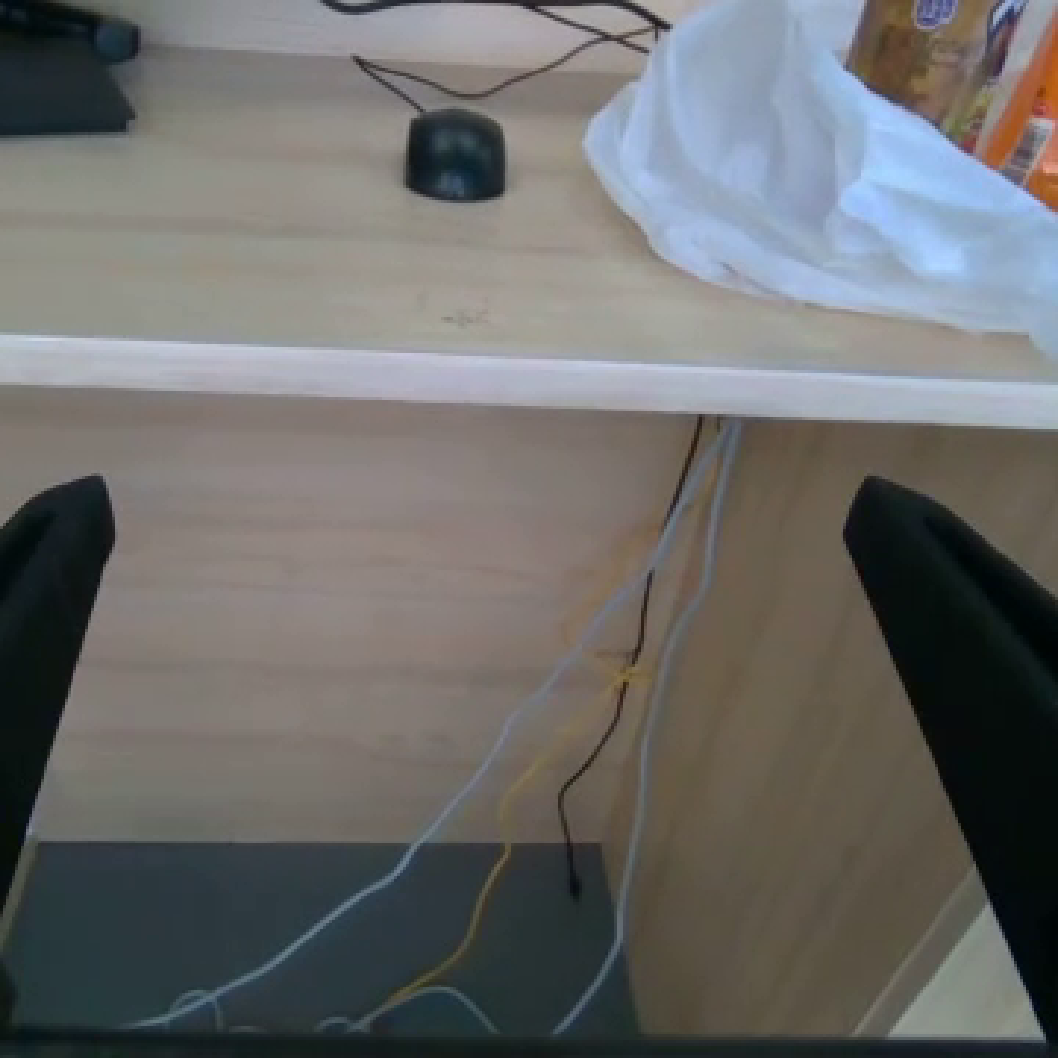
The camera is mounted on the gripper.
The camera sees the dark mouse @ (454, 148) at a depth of 45 centimeters.
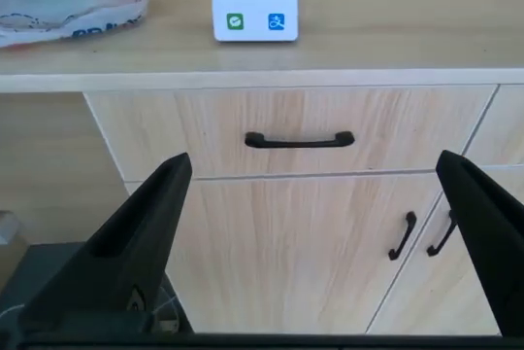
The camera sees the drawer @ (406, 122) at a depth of 40 centimeters.
